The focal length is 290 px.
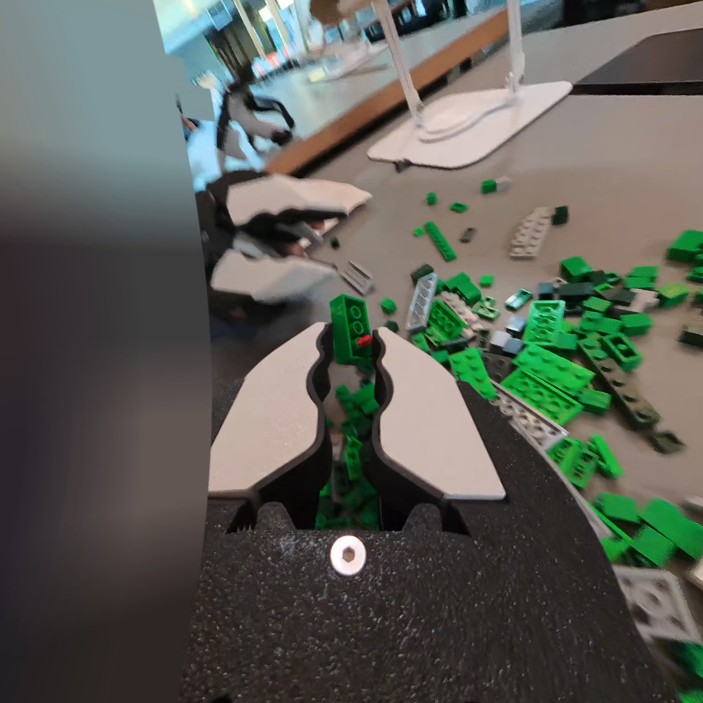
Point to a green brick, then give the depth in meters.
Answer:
(349, 327), 0.138 meters

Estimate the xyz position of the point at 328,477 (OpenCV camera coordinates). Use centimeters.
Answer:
(-0.6, 3.3, 7.8)

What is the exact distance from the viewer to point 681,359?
5.33 inches

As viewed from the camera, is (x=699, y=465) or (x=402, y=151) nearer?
(x=699, y=465)

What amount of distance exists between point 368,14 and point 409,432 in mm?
3369

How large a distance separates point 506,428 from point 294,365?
66mm

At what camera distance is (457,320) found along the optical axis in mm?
187

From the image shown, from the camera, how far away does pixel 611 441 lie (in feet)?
0.421

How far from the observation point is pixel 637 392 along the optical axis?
12.5 centimetres

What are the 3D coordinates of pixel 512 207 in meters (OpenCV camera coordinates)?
(0.136, -0.122, 0.249)

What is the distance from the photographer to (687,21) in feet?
1.018

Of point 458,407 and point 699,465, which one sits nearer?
point 458,407

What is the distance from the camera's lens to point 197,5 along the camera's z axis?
3.891 metres

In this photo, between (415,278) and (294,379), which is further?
(415,278)

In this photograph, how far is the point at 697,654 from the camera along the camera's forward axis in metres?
0.081

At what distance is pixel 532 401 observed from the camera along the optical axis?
147 millimetres

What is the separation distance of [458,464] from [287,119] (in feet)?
2.149

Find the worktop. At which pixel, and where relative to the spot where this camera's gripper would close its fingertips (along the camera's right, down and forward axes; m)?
(570, 182), offset (0.175, -0.126, 0.093)
